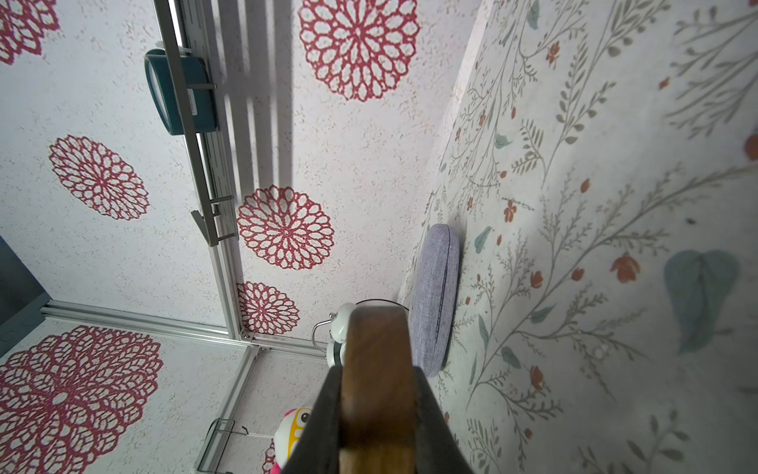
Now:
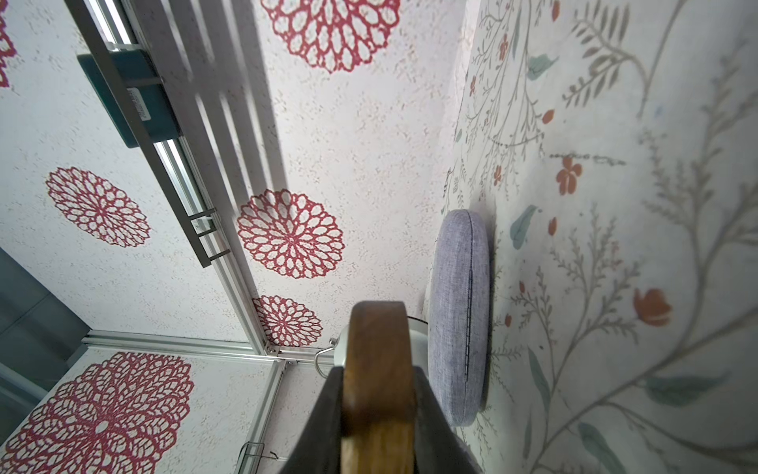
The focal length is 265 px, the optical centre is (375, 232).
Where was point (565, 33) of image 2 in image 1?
[516, 129]
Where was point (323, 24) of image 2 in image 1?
[348, 62]
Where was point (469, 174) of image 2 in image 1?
[449, 199]
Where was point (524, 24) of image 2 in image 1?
[496, 110]
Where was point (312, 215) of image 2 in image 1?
[309, 212]
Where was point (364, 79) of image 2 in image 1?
[374, 109]
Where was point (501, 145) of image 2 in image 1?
[474, 183]
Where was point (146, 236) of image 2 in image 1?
[142, 211]
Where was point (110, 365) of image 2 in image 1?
[71, 337]
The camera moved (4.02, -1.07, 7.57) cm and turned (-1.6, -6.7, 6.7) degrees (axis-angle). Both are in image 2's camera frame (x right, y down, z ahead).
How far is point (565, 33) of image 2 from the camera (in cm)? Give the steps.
Match in image 1: (516, 129)
Lens distortion: small, but non-square pixels can throw off triangulation
Estimated depth ≈ 12.7 cm
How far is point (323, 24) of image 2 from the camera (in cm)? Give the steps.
Match in image 1: (348, 62)
Lens distortion: small, but non-square pixels can throw off triangulation
Estimated depth ≈ 32.1 cm
